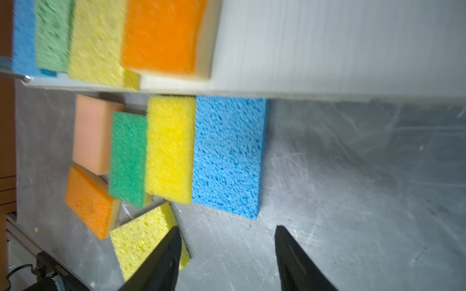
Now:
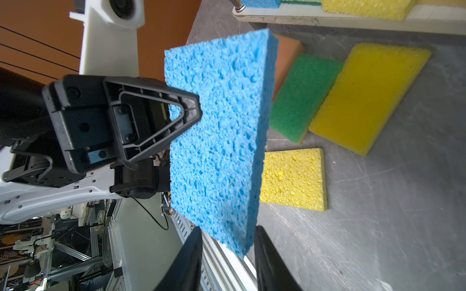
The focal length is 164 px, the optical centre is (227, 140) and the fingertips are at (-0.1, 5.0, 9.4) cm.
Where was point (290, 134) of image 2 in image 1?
[133, 199]
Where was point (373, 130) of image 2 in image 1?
[185, 178]
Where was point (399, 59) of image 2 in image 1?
[178, 108]
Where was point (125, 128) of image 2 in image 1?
out of view
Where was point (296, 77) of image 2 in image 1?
[119, 138]
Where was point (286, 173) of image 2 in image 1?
[146, 242]
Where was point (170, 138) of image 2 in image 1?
out of view
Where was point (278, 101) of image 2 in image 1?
[113, 167]
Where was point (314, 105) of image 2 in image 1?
[141, 165]
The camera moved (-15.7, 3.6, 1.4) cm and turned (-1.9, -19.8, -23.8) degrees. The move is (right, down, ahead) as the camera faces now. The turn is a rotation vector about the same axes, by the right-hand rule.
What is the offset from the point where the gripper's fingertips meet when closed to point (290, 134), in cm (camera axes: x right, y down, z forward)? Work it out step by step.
In image 1: (133, 199)
Lens distortion: small
Without the rotation = (133, 199) rotated by (1.9, 19.8, 23.8) degrees = (185, 159)
Parallax in x = 185 - 290 = -105 px
Pixels from centre = 185 - 227 = -42 px
Depth = (focal length * move right - pixels from centre * move ahead) / parallax = (164 * (-15.7) - (-42) * 1.4) / (-105) = (-2574.8 - (-58.8)) / (-105) = -2516 / (-105) = 24.0 cm
Right of the camera = (x - centre x) * depth / focal length = (290 - 227) * 24.0 / 164 = 9.2 cm
Down from the camera = (y - centre y) * depth / focal length = (134 - 140) * 24.0 / 164 = -0.9 cm
From the fingertips = (right, down, depth) - fingertips = (9.2, -0.9, 24.0) - (-0.1, 5.0, 9.4) = (9.3, -5.9, 14.6) cm
Would closing now pinch that exact spot? no
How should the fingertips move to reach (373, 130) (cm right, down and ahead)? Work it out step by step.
In image 1: (185, 178)
Lens distortion: small
Without the rotation = (185, 178) rotated by (1.9, 19.8, 23.8) degrees = (231, 163)
Parallax in x = 231 - 373 = -142 px
Pixels from centre = 231 - 227 = 4 px
Depth = (focal length * move right - pixels from centre * move ahead) / parallax = (164 * (-15.7) - 4 * 1.4) / (-142) = (-2574.8 - 5.6) / (-142) = -2580.4 / (-142) = 18.2 cm
Right of the camera = (x - centre x) * depth / focal length = (373 - 227) * 18.2 / 164 = 16.2 cm
Down from the camera = (y - centre y) * depth / focal length = (130 - 140) * 18.2 / 164 = -1.1 cm
From the fingertips = (right, down, depth) - fingertips = (16.2, -1.1, 18.2) - (-0.1, 5.0, 9.4) = (16.3, -6.1, 8.8) cm
Would closing now pinch that exact spot? no
